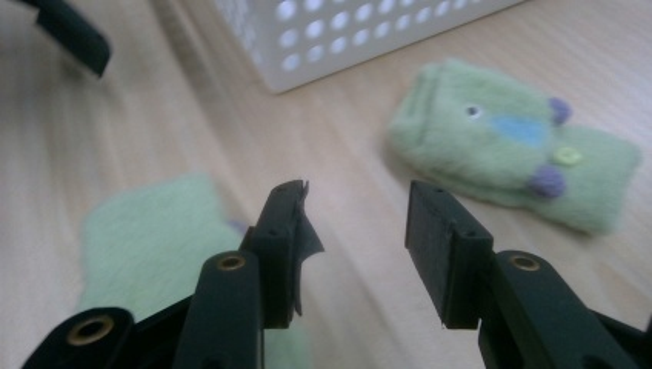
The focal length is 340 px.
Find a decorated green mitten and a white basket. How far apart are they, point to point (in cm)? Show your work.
Decorated green mitten: at (479, 134), depth: about 15.5 cm
White basket: at (306, 37), depth: about 17.5 cm
Gap across the image: about 9.7 cm
Depth gap = 17.5 - 15.5 = 2.0 cm
Total distance = sqrt(gap across the image^2 + depth gap^2) = sqrt(9.7^2 + 2.0^2) = 9.9 cm
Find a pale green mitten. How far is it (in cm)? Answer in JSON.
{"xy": [157, 229], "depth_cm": 15.8}
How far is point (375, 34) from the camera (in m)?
0.198
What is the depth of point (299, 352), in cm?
13.2
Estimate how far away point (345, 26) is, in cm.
18.1
